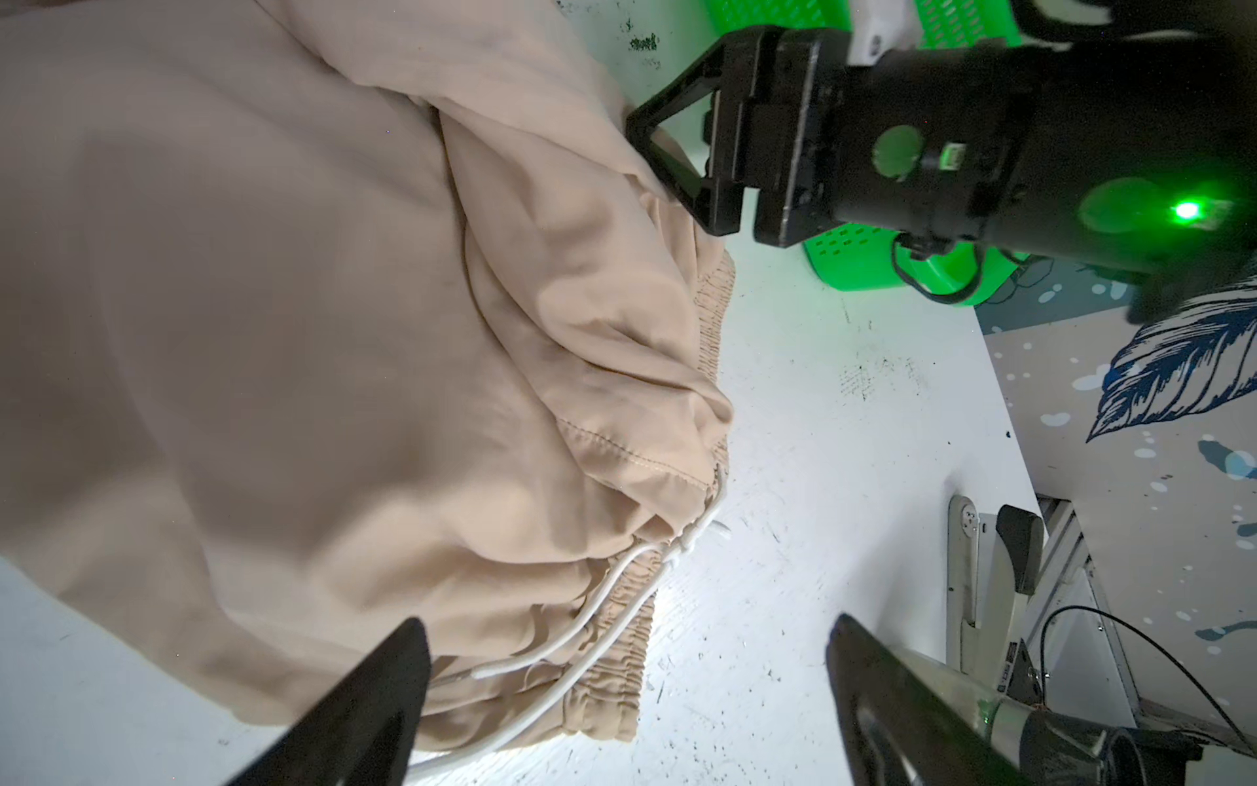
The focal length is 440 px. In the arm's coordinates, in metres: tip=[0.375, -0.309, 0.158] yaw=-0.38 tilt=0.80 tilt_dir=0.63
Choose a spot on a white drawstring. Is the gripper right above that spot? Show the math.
White drawstring: at (447, 762)
Spot straight below the gripper: (500, 559)
Gap right in the picture ≈ -0.011 m
Gap up in the picture ≈ -0.081 m
Picture right, in the arm's axes = (cos(yaw), sin(yaw)) = (cos(-0.38), sin(-0.38)) = (0.929, -0.371)
Picture up, in the arm's axes = (-sin(yaw), cos(yaw)) = (0.371, 0.929)
Move = gap right * picture right + gap up * picture up = -0.011 * (0.929, -0.371) + (-0.081) * (0.371, 0.929) = (-0.040, -0.071) m
Goal = tip + move = (0.375, -0.309) + (-0.040, -0.071) = (0.335, -0.380) m
Distance to move = sqrt((-0.040)^2 + (-0.071)^2) = 0.081 m
Lined up (within 0.02 m)? 0.081 >= 0.02, so no
